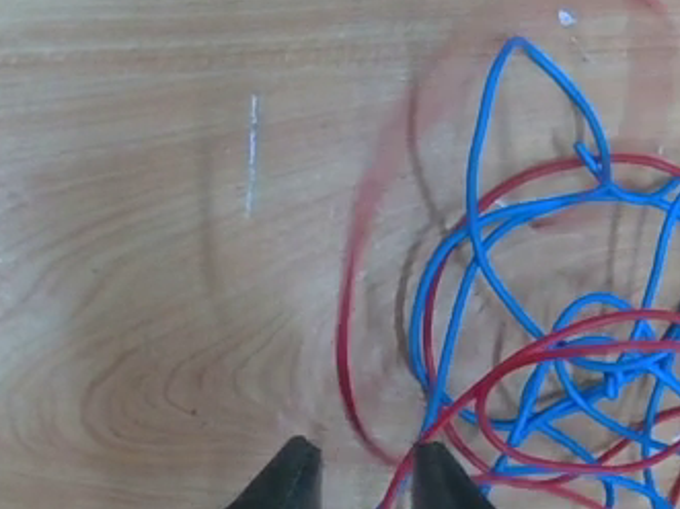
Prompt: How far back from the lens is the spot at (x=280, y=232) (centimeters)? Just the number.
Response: 17.8

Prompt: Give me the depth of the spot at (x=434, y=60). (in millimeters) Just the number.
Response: 181

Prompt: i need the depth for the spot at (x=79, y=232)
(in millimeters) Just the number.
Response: 169

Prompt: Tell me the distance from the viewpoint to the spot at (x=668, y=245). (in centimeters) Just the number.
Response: 20.1

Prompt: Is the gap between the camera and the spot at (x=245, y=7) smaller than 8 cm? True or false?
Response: False.

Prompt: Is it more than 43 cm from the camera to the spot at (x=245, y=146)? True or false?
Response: False.

